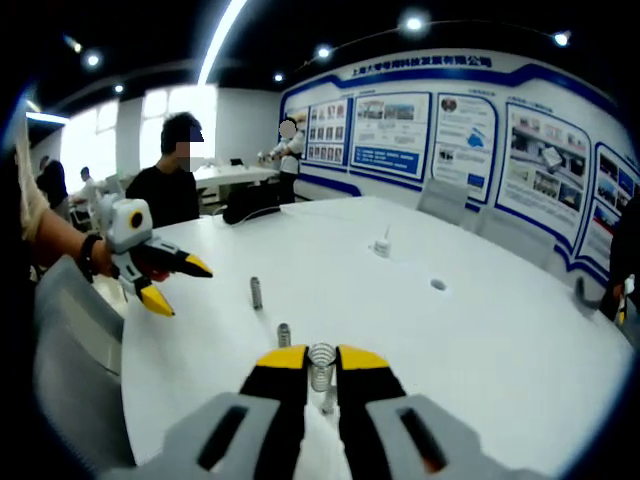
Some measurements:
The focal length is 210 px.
quick check: the surface at [282, 71] or the surface at [482, 333] closer to cam?
Answer: the surface at [482, 333]
The surface at [464, 199] or the surface at [346, 237]: which one is farther away from the camera?
Answer: the surface at [464, 199]
Is the surface at [485, 268] farther from the camera than the surface at [388, 124]? Yes or no?
Answer: no
How far is the surface at [378, 251] from where the picture was taken? Give it in centimeters. No need to be exact.
Answer: 51 centimetres
How far do you reckon the surface at [388, 124] is from the surface at [346, 237]? Give it in centimeters. No need to be exact.
Answer: 224 centimetres
